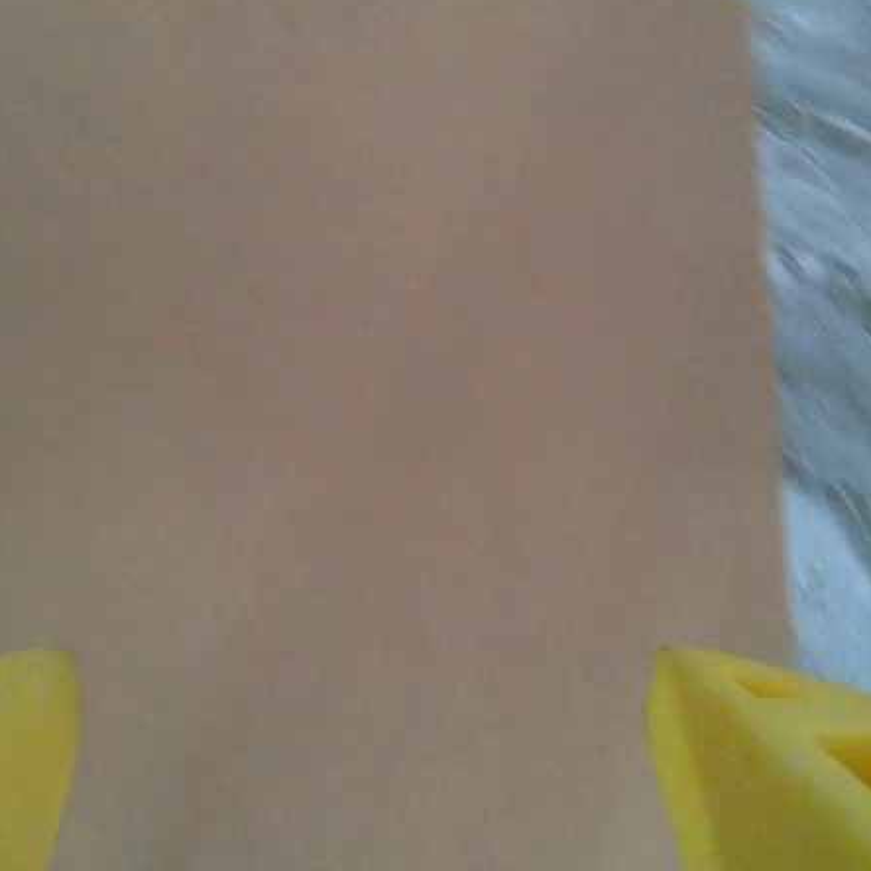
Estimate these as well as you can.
Prompt: How far from the tips of my gripper is the board located at [295, 364]? Round it.
Response: Straight-line range from the fingertips to the board located at [295, 364]: 0.13 m.

